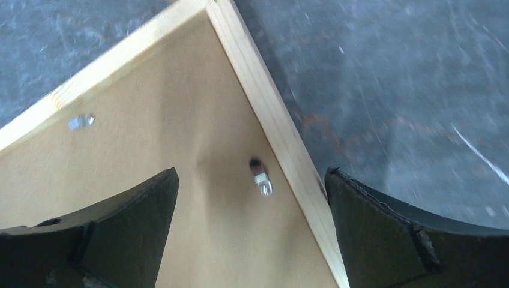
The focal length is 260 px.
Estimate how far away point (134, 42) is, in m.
0.18
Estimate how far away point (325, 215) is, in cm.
15.5
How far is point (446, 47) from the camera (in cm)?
14.1
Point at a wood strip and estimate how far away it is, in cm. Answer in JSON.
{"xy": [234, 35], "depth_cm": 15.9}
